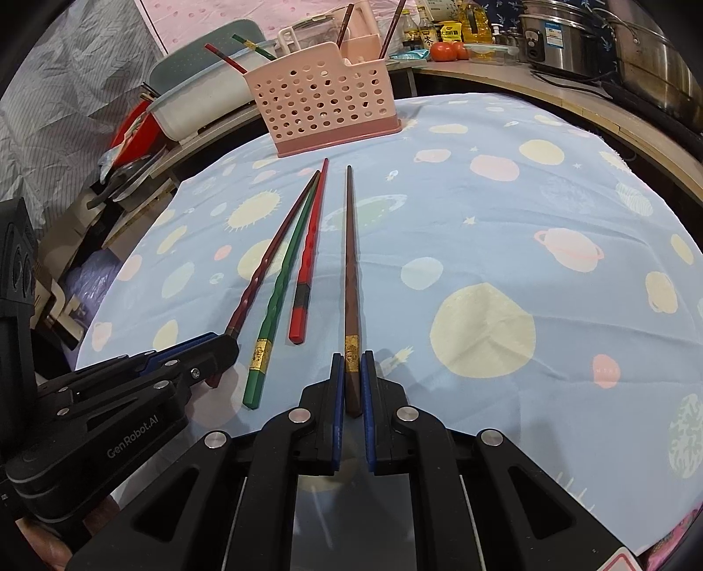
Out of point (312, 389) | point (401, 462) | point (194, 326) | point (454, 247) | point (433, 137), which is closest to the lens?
point (401, 462)

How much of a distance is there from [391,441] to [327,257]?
0.444ft

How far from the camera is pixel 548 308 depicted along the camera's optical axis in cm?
11.5

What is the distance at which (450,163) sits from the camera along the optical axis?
223 millimetres

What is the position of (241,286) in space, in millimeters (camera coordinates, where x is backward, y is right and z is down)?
(-190, -83, -7)

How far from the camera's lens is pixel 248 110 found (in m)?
0.546

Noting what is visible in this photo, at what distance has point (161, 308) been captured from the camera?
208 mm

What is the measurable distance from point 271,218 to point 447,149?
192mm

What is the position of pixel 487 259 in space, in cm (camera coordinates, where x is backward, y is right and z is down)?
(-14.5, 7.8, -2.1)

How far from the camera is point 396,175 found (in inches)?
9.06

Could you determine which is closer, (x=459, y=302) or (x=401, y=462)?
(x=401, y=462)

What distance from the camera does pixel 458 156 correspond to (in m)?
0.229

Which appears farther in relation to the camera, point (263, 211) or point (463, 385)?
point (263, 211)

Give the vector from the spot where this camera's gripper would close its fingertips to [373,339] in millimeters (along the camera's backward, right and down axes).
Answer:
(-5, 9, -15)

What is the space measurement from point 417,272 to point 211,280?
0.539ft

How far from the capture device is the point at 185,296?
0.676 ft

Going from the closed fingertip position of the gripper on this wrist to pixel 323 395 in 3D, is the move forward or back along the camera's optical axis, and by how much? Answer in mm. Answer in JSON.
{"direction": "back", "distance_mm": 40}

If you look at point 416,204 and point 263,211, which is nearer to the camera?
point 416,204

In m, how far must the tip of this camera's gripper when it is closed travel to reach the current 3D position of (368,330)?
0.022

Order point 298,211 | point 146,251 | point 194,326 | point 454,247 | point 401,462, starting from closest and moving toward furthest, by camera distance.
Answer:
point 401,462
point 454,247
point 194,326
point 298,211
point 146,251

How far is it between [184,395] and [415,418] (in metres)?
0.090

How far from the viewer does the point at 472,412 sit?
0.098 meters

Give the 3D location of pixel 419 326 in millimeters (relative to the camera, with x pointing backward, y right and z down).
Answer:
(-132, 32, 15)

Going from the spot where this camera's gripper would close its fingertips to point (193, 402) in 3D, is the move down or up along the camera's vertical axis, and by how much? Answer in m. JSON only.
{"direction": "down", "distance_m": 0.029}

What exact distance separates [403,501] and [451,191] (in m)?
0.206

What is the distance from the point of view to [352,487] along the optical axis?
0.092 meters

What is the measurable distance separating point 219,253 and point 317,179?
0.403 ft
